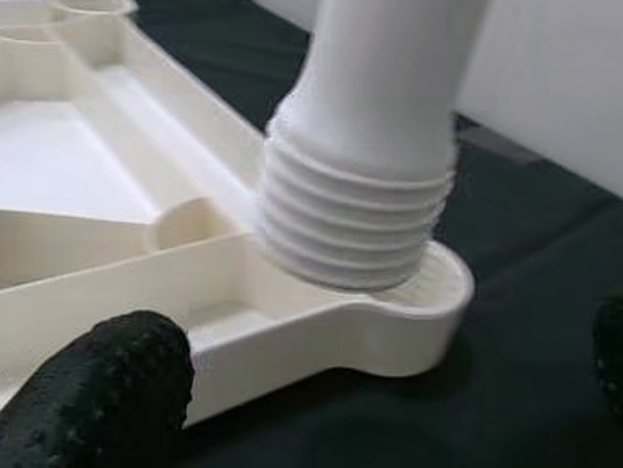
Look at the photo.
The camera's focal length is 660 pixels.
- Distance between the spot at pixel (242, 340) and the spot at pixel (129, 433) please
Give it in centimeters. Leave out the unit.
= 12.7
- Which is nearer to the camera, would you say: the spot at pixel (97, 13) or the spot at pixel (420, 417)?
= spot at pixel (420, 417)
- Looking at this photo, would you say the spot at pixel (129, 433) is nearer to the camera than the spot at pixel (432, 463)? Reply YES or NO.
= YES
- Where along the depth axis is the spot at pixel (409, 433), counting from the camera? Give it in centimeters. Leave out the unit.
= 22.2
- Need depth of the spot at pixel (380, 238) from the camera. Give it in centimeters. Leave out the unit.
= 22.6
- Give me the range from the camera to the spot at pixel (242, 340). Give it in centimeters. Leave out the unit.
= 20.3
